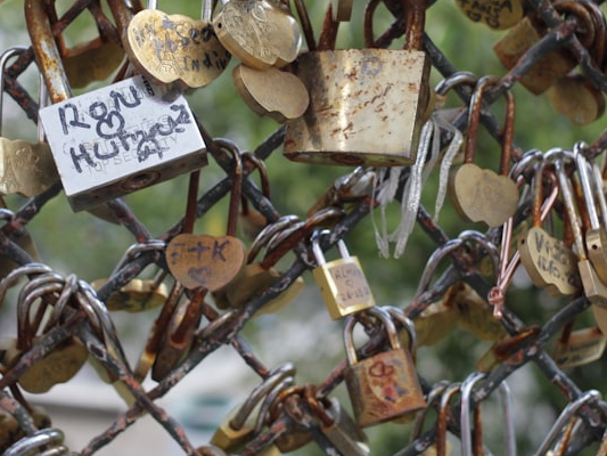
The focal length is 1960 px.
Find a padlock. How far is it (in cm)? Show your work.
Pixel: (111, 127)
Edges: (24, 10), (167, 179)
Size in the image = √((167 - 24)² + (179 - 10)²) = 221 px
Real size ≈ 8.7 cm
Depth = focal length · real size / size in the image = 1960 · 8.7 / 221 = 77.2 cm
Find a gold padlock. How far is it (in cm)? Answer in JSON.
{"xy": [364, 95], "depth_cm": 78.9}
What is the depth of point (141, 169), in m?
0.767
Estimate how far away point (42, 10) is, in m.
0.832
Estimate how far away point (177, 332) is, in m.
0.890
